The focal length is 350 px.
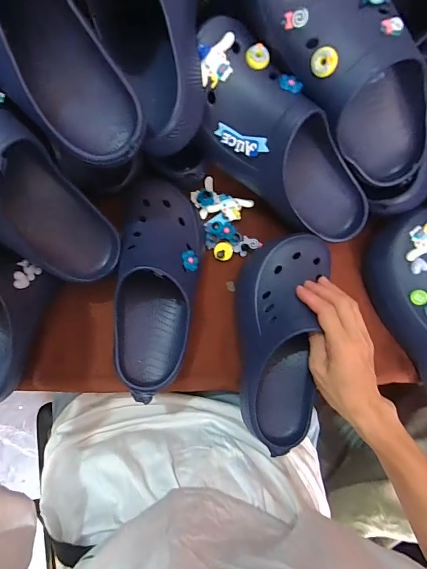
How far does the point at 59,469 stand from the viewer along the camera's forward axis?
483 mm

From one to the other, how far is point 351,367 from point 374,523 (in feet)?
1.315

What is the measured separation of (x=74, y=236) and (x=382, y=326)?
0.428m

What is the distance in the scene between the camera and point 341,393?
374 millimetres

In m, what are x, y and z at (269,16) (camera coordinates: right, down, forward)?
(0.055, -0.269, 0.362)

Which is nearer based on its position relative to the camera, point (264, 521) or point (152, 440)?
point (264, 521)

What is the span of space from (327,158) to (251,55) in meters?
0.151

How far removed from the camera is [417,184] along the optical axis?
463 mm

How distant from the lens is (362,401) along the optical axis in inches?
14.65

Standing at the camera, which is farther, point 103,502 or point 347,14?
point 103,502

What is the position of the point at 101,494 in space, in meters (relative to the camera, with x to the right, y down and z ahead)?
(-0.139, 0.260, 0.416)

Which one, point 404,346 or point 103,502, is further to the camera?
point 404,346

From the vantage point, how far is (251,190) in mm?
474

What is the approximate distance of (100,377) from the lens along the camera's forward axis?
0.424 metres

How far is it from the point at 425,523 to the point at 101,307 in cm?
42.6

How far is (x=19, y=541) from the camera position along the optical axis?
29.6cm

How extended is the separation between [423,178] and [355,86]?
0.173 m

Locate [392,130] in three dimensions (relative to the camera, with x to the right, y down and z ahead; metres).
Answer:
(0.213, -0.185, 0.444)

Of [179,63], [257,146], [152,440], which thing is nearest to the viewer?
[179,63]

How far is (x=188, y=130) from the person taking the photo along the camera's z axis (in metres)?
0.364

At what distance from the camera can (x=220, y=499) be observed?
367 millimetres

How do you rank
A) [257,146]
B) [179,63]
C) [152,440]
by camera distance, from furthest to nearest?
[152,440], [257,146], [179,63]

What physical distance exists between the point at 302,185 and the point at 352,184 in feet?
0.219
